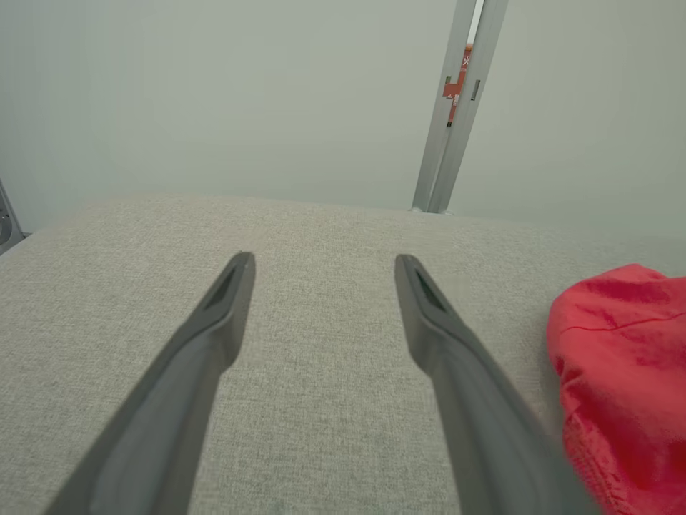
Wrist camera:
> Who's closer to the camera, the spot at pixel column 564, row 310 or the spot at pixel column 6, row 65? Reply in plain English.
The spot at pixel column 564, row 310 is closer.
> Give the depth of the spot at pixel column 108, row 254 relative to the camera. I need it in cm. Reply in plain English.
Its depth is about 31.1 cm.
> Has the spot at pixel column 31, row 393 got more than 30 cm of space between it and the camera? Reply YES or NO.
NO.
